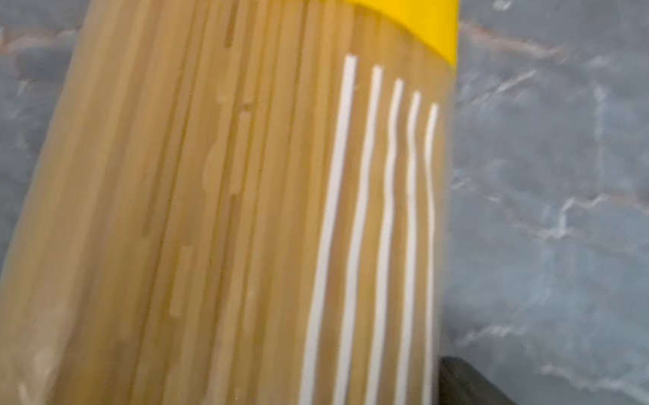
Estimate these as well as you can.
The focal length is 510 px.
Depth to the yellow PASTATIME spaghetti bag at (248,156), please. approx. 8.4 cm
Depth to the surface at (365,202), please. approx. 9.0 cm
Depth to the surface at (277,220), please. approx. 8.3 cm
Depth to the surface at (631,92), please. approx. 13.4 cm
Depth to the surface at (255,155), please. approx. 8.4 cm
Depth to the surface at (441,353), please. approx. 11.1 cm
